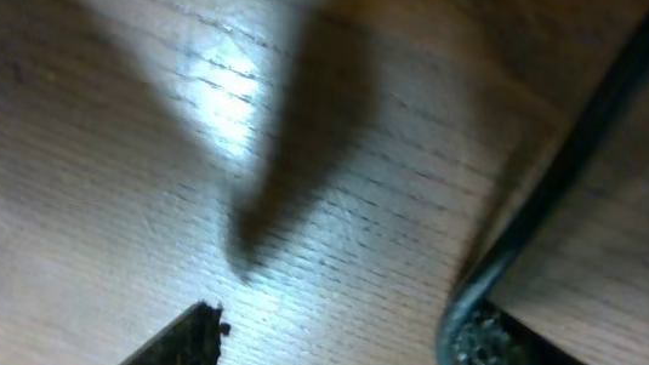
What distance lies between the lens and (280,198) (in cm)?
8.2

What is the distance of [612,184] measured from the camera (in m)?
0.068

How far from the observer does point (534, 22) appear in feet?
0.180

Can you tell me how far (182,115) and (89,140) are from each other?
0.024m

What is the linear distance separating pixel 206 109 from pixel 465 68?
45mm

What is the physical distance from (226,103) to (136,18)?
19 millimetres

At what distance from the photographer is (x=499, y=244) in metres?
0.080

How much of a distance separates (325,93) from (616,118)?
0.046m

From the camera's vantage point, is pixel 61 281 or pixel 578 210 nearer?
pixel 578 210

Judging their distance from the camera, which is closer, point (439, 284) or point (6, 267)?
point (439, 284)

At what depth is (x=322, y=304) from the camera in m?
0.102

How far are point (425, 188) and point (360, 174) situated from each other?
0.013 metres

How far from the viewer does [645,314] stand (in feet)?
0.280

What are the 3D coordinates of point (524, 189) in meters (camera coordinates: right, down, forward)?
(0.037, 0.001, 0.071)

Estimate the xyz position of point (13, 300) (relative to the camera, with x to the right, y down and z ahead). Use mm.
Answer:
(-101, 38, 127)

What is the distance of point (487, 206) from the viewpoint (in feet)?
0.246

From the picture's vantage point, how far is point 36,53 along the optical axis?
7.1 cm

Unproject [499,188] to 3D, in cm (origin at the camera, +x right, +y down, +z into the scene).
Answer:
(3.2, 0.1, 7.2)

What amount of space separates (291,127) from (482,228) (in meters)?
0.043

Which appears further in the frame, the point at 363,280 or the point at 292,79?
the point at 363,280

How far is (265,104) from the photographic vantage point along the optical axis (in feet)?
0.229

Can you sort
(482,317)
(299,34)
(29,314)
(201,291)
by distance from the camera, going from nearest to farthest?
(299,34) → (482,317) → (201,291) → (29,314)

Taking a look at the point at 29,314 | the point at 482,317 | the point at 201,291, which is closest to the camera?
the point at 482,317
